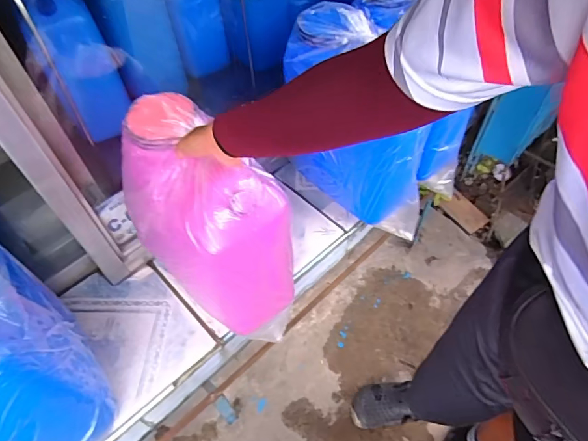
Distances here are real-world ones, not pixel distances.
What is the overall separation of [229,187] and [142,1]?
786mm

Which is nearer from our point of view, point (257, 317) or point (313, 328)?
point (257, 317)

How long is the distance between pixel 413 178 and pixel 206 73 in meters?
0.77

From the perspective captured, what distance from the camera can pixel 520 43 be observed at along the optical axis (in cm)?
25.8

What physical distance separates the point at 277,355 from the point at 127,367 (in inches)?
19.85

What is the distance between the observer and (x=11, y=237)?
41.26 inches

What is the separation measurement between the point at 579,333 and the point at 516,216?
3.742 ft

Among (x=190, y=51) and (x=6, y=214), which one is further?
(x=190, y=51)

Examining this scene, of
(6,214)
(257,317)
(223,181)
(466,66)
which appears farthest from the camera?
(6,214)

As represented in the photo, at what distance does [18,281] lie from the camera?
66.1cm

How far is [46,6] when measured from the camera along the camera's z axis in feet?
3.09

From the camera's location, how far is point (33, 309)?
63.2 centimetres

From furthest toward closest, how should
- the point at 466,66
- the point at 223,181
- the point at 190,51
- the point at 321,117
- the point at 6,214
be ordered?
the point at 190,51 → the point at 6,214 → the point at 223,181 → the point at 321,117 → the point at 466,66

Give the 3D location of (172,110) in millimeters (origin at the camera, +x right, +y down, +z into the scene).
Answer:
(-199, -179, 687)

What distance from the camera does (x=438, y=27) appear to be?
11.48 inches

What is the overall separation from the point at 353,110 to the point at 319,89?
0.04m

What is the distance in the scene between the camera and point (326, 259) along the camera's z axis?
1017 millimetres

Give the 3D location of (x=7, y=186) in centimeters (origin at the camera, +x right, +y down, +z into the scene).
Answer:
(-86.2, -10.3, 126.5)

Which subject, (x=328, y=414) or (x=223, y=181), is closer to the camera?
(x=223, y=181)

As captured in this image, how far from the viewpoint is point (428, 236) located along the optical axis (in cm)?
146.1

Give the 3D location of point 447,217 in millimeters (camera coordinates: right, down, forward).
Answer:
(549, -10, 1507)

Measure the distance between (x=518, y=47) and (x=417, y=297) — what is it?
116.1cm

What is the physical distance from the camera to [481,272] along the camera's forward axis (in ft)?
4.51
